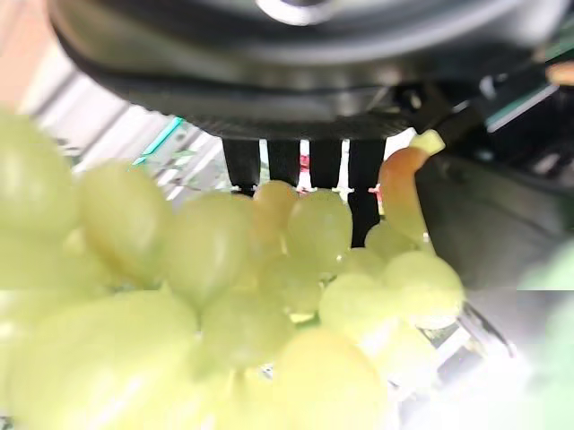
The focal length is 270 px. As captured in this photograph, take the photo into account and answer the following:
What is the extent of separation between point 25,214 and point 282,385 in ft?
0.224

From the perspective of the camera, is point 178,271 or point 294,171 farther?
point 294,171

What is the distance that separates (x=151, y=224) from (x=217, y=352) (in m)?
0.037

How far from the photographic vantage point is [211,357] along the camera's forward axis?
2.71 inches

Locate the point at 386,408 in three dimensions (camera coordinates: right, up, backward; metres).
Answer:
(0.020, -0.043, -0.064)

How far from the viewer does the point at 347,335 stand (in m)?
0.077

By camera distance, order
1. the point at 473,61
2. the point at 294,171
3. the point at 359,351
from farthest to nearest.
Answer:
the point at 294,171 → the point at 359,351 → the point at 473,61

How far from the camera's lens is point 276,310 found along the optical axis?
0.080m

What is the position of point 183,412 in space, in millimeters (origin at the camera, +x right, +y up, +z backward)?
(-28, -45, -65)

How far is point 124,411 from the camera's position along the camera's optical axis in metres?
0.056

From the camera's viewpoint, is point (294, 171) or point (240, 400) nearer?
point (240, 400)

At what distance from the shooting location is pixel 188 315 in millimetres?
68

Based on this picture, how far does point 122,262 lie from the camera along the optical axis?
0.228 feet

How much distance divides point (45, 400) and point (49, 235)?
0.034m

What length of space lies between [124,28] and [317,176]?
9.7 centimetres

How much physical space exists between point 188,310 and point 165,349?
0.035 feet

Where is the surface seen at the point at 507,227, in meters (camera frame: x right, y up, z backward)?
(0.048, -0.001, -0.064)

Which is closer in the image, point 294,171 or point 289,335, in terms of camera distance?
point 289,335

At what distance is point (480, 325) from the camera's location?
0.090 m

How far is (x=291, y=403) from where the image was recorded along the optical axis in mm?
63

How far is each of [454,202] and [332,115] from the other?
3.8 cm

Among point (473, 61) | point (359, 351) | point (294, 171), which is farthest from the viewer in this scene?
point (294, 171)

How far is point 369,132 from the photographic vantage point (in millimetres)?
79
